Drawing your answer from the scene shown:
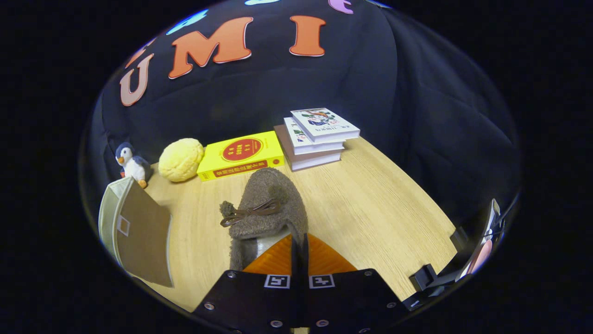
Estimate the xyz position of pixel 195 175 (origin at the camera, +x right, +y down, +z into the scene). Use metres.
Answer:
(-0.342, 0.009, 0.408)

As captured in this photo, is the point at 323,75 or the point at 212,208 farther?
the point at 323,75

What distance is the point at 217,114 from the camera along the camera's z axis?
1.754 ft

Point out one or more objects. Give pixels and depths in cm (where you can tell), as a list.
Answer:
- pale wooden table (370, 204): 32.0 cm
- plush penguin (131, 163)
- beige fabric storage box (131, 229)
- fuzzy brown shoe (270, 204)
- black clamp (428, 279)
- yellow book (240, 155): 42.5 cm

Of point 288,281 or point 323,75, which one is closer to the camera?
point 288,281

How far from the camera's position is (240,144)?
18.53 inches

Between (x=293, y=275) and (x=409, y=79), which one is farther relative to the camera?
(x=409, y=79)

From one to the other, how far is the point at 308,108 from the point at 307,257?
0.695 metres

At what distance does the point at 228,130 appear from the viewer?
602mm

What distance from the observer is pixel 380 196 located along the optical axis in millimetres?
333

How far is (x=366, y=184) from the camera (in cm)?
37.0

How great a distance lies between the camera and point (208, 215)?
30.0 cm

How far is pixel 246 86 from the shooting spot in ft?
1.616

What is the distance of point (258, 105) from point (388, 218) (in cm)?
65.1

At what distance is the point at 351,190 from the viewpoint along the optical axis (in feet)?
1.175

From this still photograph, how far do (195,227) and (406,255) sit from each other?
464 mm

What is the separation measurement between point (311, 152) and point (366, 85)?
57.6 centimetres

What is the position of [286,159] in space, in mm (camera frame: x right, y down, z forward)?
(-44, -47, 460)
